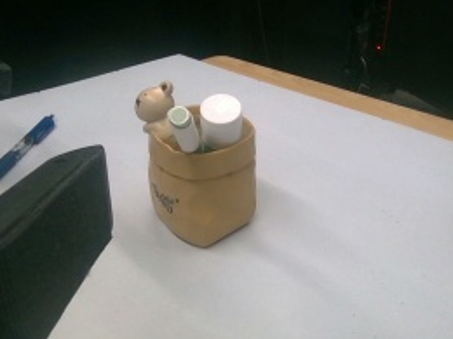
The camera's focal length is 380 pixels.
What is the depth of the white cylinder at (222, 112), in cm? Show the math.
Physical size ≈ 3.2 cm
Edges: (222, 94), (222, 146)
Size in the image = 146 − 94 = 52 px
Depth = focal length × physical size ÷ size in the image = 380 × 3.2 ÷ 52 = 23.4 cm
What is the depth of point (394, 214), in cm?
29.7
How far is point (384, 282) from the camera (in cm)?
23.9
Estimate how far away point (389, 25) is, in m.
2.038
